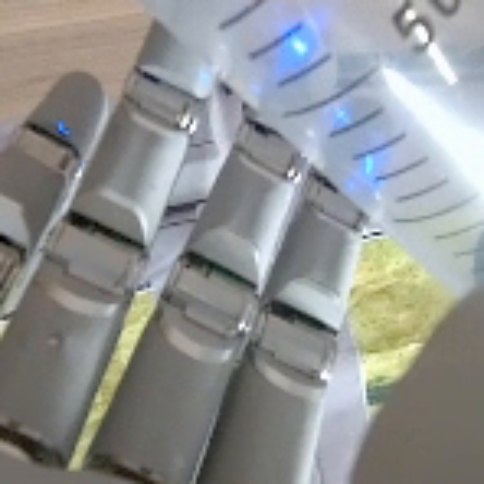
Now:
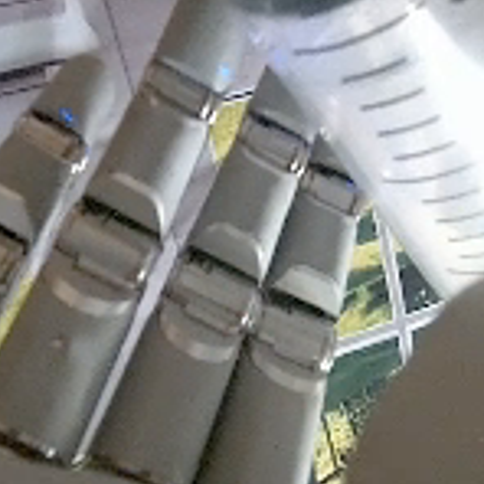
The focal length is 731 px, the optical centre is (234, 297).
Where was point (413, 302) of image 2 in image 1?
out of view
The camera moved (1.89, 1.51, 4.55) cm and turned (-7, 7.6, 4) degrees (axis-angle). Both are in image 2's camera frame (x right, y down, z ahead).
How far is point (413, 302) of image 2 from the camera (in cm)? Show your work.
Same point in image 1: out of view, so can't triangulate
Estimated depth ≈ 58.5 cm
